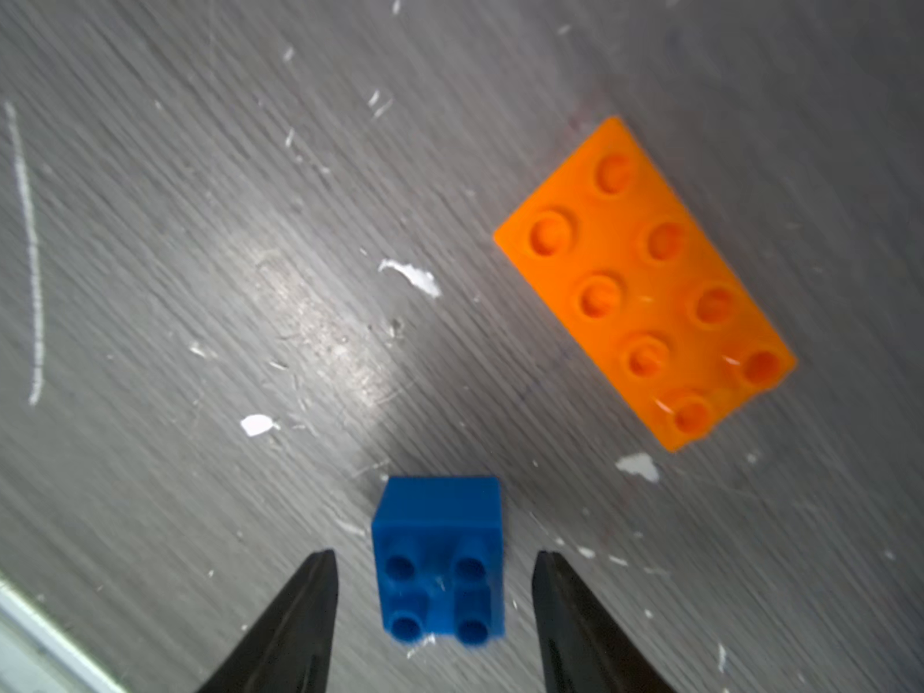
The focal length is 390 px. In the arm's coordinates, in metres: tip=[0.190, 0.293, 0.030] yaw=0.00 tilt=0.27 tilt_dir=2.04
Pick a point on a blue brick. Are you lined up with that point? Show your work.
Blue brick: pixel (438, 565)
Where the gripper would land: (452, 569)
Gap right in the image ≈ -0.003 m
Gap up in the image ≈ 0.004 m
Image right, in the arm's axes = (cos(yaw), sin(yaw)) = (cos(0.00), sin(0.00)) = (1.000, 0.000)
Image up, in the arm's axes = (-sin(yaw), cos(yaw)) = (0.000, 1.000)
Move = gap right × image right + gap up × image up = -0.003 × (1.000, 0.000) + 0.004 × (0.000, 1.000) = (-0.003, 0.004) m
New position = tip + move = (0.190, 0.293) + (-0.003, 0.004) = (0.187, 0.297) m
Distance to move = √((-0.003)² + 0.004²) = 0.005 m
Lined up (within 0.02 m)? 0.005 < 0.02, so yes
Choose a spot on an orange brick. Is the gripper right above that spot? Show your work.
Orange brick: pixel (645, 282)
Where the gripper would land: (452, 569)
Gap right in the image ≈ 0.038 m
Gap up in the image ≈ 0.065 m
Image right, in the arm's axes = (cos(yaw), sin(yaw)) = (cos(0.00), sin(0.00)) = (1.000, 0.000)
Image up, in the arm's axes = (-sin(yaw), cos(yaw)) = (0.000, 1.000)
Move = gap right × image right + gap up × image up = 0.038 × (1.000, 0.000) + 0.065 × (0.000, 1.000) = (0.038, 0.065) m
New position = tip + move = (0.190, 0.293) + (0.038, 0.065) = (0.228, 0.358) m
Distance to move = √(0.038² + 0.065²) = 0.075 m
Lined up (within 0.02 m)? 0.075 ≥ 0.02, so no
